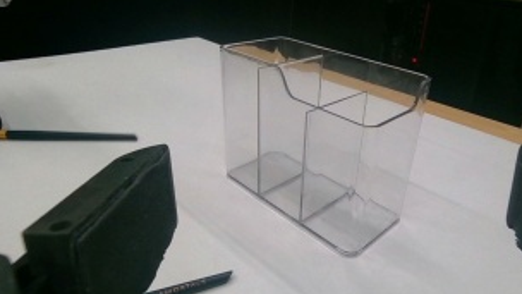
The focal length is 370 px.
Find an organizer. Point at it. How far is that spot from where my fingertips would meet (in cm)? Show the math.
Where the fingertips would meet: pixel (336, 157), depth ~ 11.2 cm
Organizer: pixel (344, 177), depth ~ 20.3 cm
Forward = object depth - fingertip depth = 20.3 - 11.2 = 9.1 cm
Right of the fingertips ~ 1.2 cm
Down from the fingertips ~ 1.6 cm
Distance = sqrt(forward**2 + right**2 + down**2) = sqrt(9.1**2 + 1.2**2 + 1.6**2) = 9.3 cm
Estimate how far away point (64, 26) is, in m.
1.05
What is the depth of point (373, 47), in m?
1.67
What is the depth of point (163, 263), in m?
0.21
